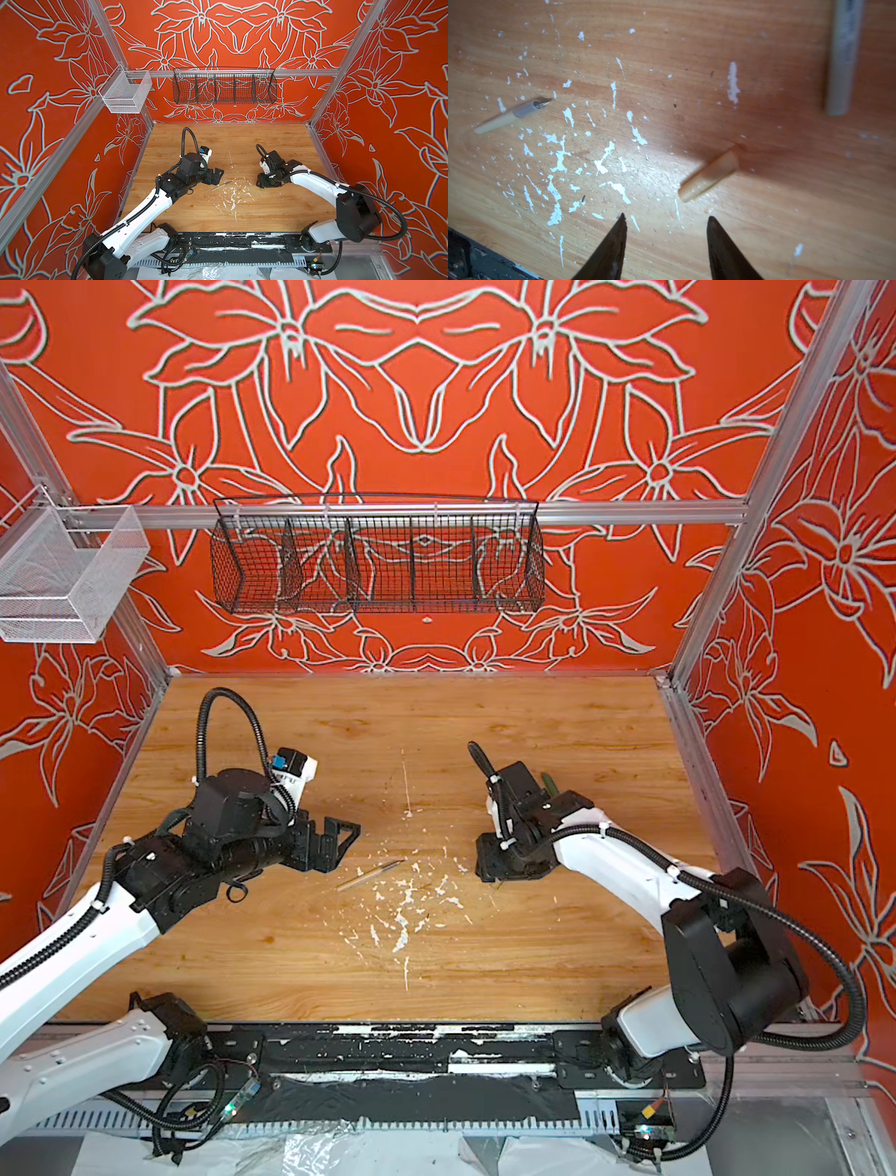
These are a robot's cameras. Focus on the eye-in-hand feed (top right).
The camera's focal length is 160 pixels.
The in-plane displacement between the gripper axis and the beige pen cap at (710, 176) amounts to 37 mm to the right and 2 mm up.
The beige pen cap at (710, 176) lies ahead of the gripper tips, along the gripper axis, by 38 mm.
